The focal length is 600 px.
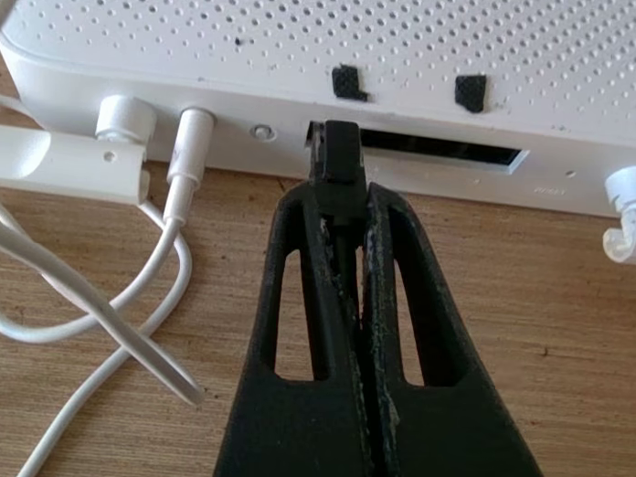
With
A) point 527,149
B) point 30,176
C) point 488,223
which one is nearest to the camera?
point 30,176

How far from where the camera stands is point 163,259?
0.129 m

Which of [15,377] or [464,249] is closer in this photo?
[15,377]

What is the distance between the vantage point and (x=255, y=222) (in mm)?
159

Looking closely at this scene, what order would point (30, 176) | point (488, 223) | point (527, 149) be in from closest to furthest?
point (30, 176) < point (527, 149) < point (488, 223)

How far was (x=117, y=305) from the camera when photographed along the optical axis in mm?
126

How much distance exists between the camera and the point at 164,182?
0.526 ft

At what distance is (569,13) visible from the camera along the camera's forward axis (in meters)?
0.160

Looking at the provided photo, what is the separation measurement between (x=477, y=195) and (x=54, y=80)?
0.115m

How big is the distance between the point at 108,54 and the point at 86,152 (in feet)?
0.077

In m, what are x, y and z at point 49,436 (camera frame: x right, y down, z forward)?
(-0.058, 0.043, 0.125)

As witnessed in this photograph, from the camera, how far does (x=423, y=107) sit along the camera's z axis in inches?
5.54

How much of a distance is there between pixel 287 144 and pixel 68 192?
54mm

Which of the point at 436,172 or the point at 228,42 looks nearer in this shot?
the point at 228,42

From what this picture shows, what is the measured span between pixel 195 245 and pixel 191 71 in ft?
0.146

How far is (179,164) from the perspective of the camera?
0.136 meters

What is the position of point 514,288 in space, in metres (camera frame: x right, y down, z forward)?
(0.053, 0.013, 0.164)

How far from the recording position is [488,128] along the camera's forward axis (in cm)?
14.2

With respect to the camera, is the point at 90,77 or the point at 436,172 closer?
the point at 90,77

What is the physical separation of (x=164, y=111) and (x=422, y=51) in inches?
2.58

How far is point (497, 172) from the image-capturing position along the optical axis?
160 millimetres

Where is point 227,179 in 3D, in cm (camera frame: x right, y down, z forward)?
(-2.6, -1.7, 16.3)

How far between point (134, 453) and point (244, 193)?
0.235ft
